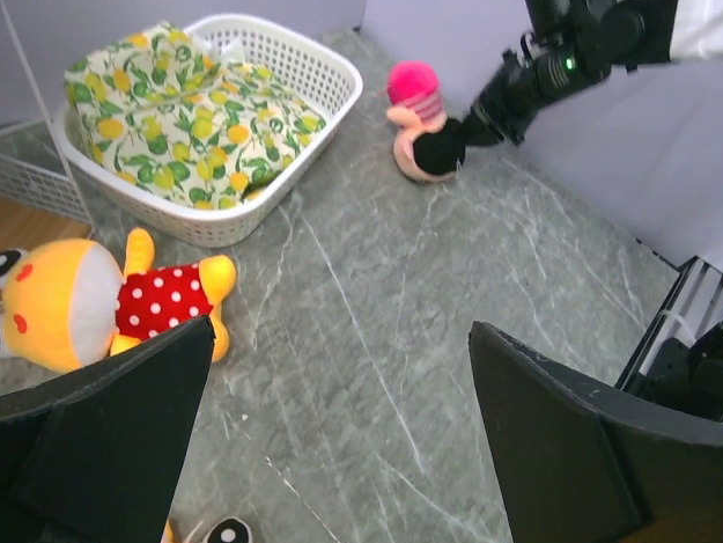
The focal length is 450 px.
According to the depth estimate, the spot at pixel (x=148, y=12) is 57.7 cm from the camera.
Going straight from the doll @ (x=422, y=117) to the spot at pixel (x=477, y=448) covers 41.1 cm.
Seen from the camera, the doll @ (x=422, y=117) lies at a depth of 60.1 cm.
